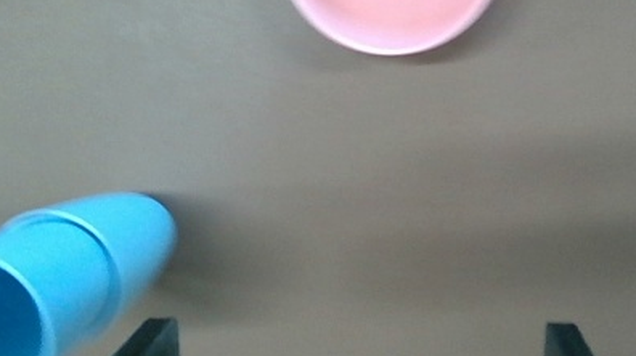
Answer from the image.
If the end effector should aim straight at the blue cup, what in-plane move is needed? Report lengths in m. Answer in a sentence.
Move the gripper 0.197 metres left and 0.079 metres down.

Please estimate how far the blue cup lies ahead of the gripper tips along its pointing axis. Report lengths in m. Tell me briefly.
0.153 metres along the approach axis.

